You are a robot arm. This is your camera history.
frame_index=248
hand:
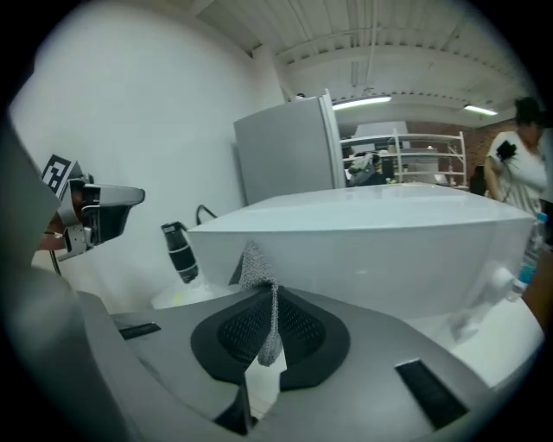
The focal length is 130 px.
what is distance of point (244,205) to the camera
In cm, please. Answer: Approx. 99.5 cm
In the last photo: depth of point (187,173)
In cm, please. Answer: Approx. 59.3 cm
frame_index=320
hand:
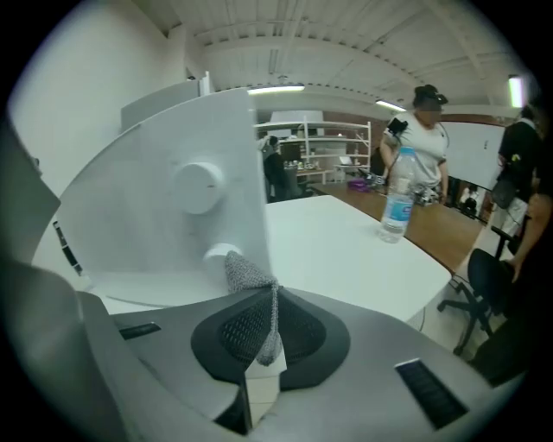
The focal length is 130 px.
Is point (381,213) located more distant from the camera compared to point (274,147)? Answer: No
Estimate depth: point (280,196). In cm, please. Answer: Approx. 172.6 cm
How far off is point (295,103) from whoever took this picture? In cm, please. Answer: Approx. 296.6 cm
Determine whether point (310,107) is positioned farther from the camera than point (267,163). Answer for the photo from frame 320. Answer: Yes
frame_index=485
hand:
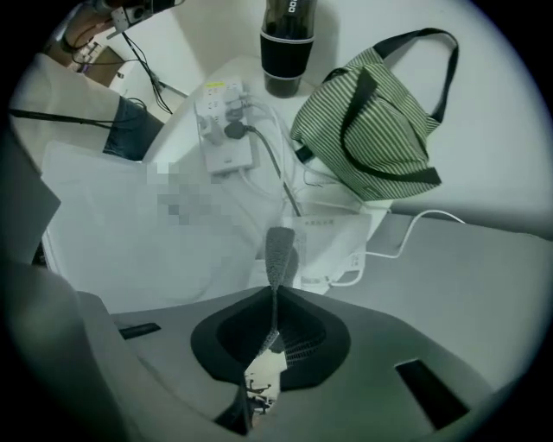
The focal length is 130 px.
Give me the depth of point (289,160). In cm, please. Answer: Approx. 26.9 cm
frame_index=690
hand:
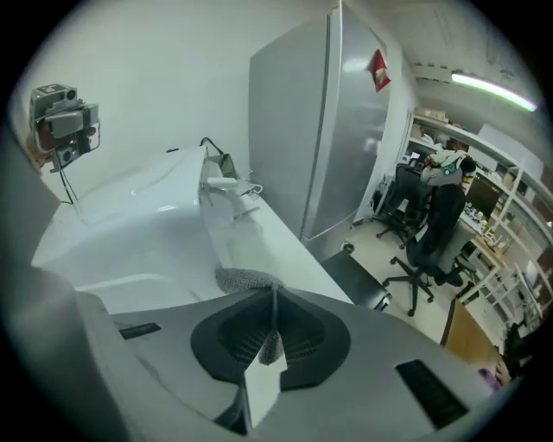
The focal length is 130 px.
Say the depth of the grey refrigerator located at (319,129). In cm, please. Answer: Approx. 37.4 cm
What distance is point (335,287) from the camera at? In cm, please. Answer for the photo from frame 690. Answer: Approx. 27.7 cm
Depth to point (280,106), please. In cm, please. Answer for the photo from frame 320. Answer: Approx. 307.6 cm
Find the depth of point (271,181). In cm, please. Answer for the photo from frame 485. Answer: Approx. 26.9 cm
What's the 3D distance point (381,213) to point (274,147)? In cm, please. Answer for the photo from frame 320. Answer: Approx. 134.4 cm
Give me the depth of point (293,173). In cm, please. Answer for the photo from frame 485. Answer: Approx. 27.1 cm
